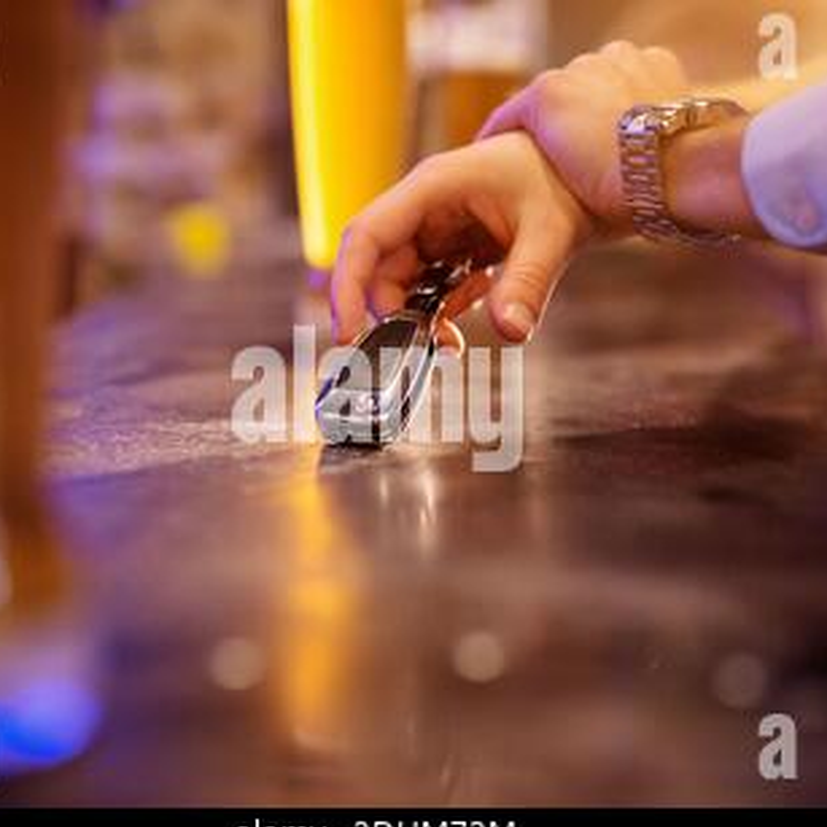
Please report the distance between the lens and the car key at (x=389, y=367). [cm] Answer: Looks like 74.5 cm.
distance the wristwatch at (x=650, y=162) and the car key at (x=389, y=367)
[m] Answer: 0.210 m
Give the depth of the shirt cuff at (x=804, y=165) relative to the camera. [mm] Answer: Maybe 785 mm.
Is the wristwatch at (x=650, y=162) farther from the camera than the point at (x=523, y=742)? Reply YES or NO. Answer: YES
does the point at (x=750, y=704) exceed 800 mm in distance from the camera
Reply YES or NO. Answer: NO
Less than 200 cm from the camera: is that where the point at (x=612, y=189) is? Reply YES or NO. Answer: YES
